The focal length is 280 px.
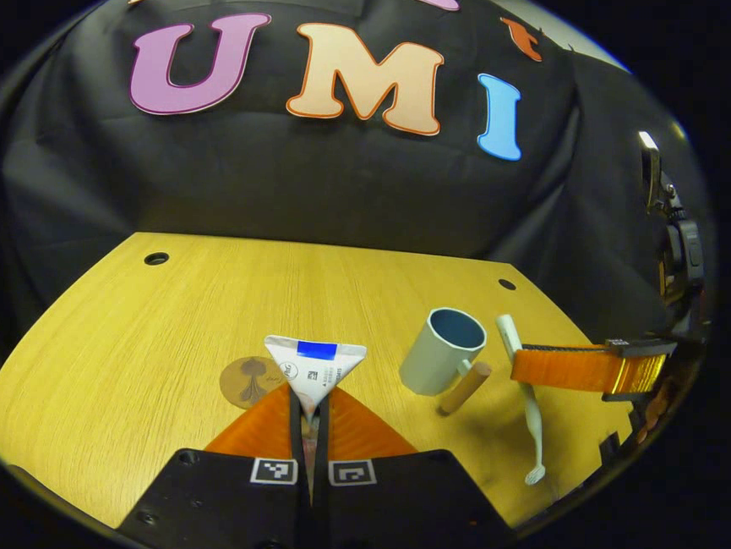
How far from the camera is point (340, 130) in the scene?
1.570 ft

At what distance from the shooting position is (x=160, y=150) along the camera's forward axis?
15.11 inches

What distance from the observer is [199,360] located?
259 mm

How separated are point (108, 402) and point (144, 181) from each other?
51.7 cm

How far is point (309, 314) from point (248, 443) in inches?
12.81

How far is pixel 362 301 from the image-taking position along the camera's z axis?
1.500ft

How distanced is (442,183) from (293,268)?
0.413 m

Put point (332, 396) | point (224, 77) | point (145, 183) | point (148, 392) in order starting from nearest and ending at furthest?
point (332, 396)
point (148, 392)
point (224, 77)
point (145, 183)

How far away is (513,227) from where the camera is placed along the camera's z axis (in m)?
0.731

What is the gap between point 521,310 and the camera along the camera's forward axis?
21.60 inches

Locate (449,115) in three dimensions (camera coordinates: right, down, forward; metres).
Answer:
(0.214, -0.407, 0.503)

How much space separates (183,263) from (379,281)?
389 millimetres

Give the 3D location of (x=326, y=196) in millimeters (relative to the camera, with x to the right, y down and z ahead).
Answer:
(-80, -192, 560)

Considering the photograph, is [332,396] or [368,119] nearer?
[332,396]

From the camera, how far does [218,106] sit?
0.371m

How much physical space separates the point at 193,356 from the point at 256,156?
0.438 meters

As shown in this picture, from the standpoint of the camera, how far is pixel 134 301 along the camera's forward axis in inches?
11.89

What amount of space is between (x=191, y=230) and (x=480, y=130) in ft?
2.470

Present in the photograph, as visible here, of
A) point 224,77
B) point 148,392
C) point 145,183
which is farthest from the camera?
point 145,183

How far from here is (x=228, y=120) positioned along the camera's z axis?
1.310 ft

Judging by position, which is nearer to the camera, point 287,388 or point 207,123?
point 287,388

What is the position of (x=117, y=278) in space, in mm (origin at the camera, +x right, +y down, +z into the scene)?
(-432, 8, 329)

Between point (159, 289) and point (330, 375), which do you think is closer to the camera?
point (330, 375)
